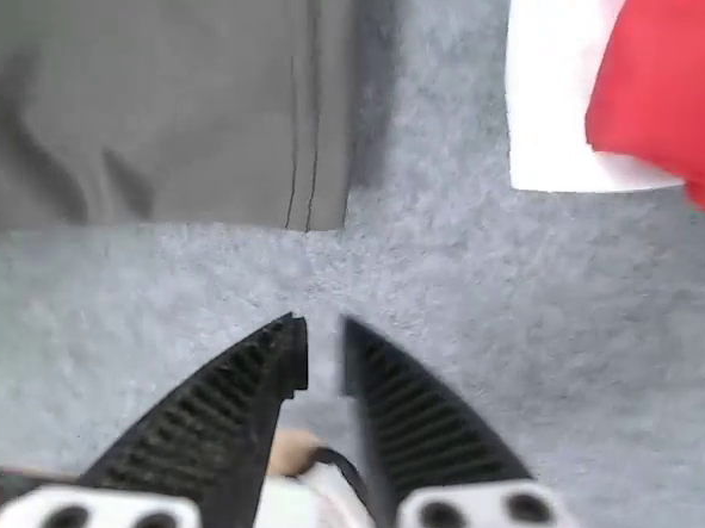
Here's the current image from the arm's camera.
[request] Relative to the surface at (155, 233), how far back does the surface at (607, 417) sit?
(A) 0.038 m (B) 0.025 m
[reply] (A)
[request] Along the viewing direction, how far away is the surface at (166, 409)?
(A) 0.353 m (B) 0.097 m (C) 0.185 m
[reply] (B)
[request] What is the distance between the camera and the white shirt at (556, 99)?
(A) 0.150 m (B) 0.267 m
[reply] (A)
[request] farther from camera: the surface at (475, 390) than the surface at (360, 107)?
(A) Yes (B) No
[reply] (A)
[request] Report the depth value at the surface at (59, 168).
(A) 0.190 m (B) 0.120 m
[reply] (A)
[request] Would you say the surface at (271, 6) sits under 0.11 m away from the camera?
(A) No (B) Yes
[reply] (A)
